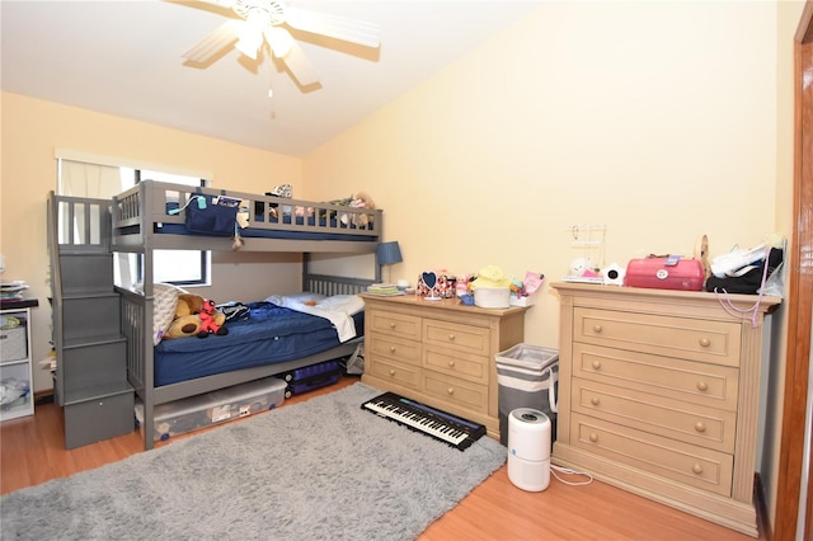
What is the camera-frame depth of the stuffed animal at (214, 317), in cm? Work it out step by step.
Edge pixels: (205, 298), (205, 337)
Real size across the view ≈ 29.9 cm
Size in the image = 337 - 298 = 39 px
Focal length ≈ 370 px
Distance = focal length · real size / size in the image = 370 · 29.9 / 39 = 283.7 cm
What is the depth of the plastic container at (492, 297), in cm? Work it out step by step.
Edge pixels: (473, 297), (510, 298)
Real size across the view ≈ 26.7 cm
Size in the image = √((510 - 473)² + (298 - 297)²) = 37 px
Distance = focal length · real size / size in the image = 370 · 26.7 / 37 = 267.0 cm
